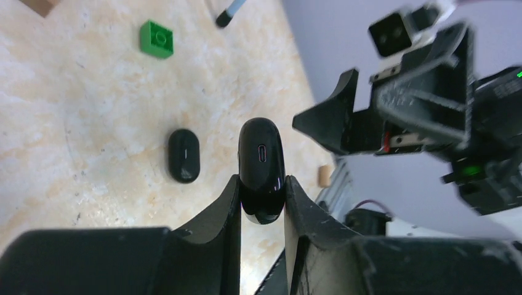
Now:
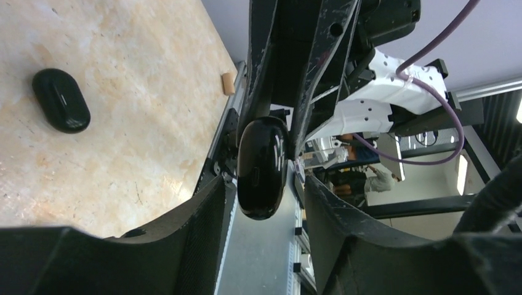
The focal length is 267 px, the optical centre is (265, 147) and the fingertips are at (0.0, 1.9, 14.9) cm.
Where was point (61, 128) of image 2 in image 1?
[175, 177]
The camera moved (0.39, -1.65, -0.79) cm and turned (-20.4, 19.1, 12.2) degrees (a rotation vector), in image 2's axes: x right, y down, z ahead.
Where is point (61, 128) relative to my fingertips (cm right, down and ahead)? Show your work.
In image 1: (175, 177)
Lens distortion: small
With the camera's turn undone = (175, 177) rotated by (20.4, -19.1, -12.2) degrees = (56, 110)
Shift in y = 110 - 128 = -18 px
Pixels from centre = 110 - 147 = -37 px
Depth = (focal length * move down - pixels from centre * move ahead) / shift = (267 * (-1.65) - (-37) * (-0.79)) / (-18) = (-440.55 - 29.23) / (-18) = -469.78 / (-18) = 26.1 cm
Right of the camera: about -20.2 cm
Down from the camera: about -1.9 cm
From the fingertips = (right, down, depth) - fingertips = (-20.2, -1.9, 26.1) - (0.0, 1.9, 14.9) = (-20.2, -3.8, 11.2) cm
If I closed now, would that point be between the fingertips? no
